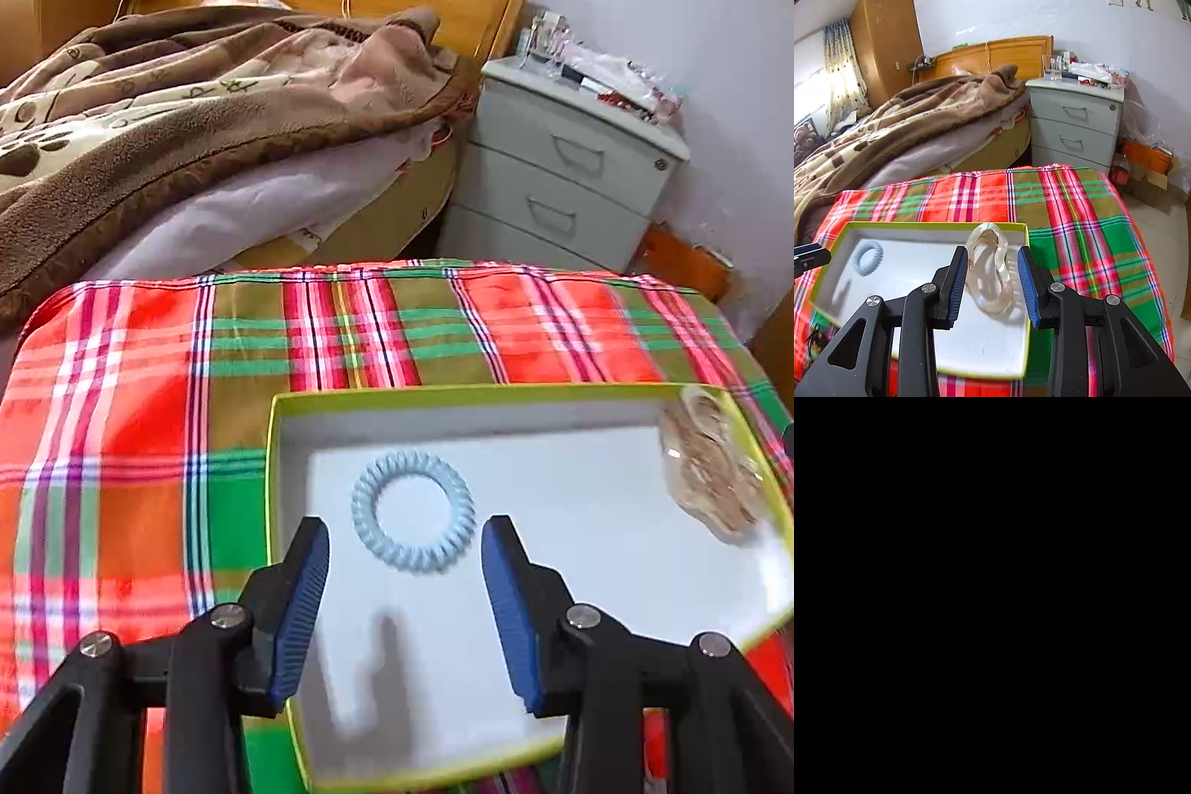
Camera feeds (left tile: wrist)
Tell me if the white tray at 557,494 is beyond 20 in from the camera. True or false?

False.

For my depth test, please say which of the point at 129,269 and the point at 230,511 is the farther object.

The point at 129,269.

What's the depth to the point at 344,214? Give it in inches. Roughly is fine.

22 in.

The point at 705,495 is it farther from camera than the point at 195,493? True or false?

True.

